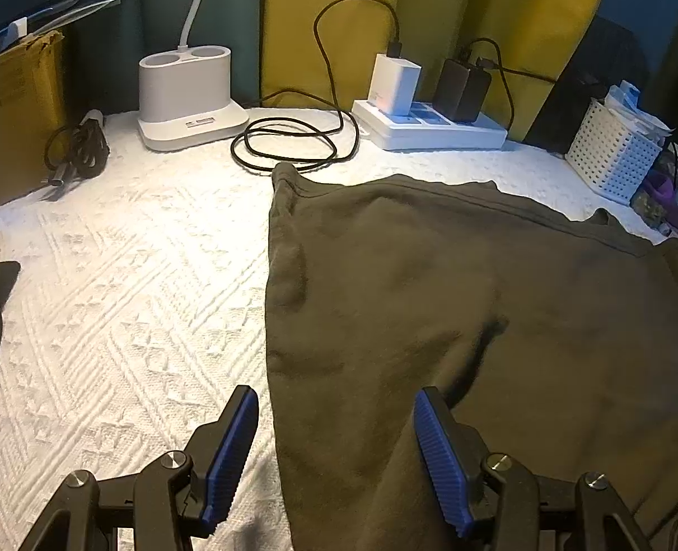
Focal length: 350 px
From the camera, the spot at pixel <576, 203> is more distant than the spot at pixel <85, 317> by 184 millimetres.
The photo places the spot at pixel <135, 470> at a depth of 109 millimetres.
Taking depth into account, the spot at pixel <85, 317> and the spot at pixel <418, 467> are 180 millimetres apart.
The distance between the camera and the spot at pixel <398, 179> comes out to 241 millimetres.
The spot at pixel <468, 510> sits 60 millimetres from the camera.
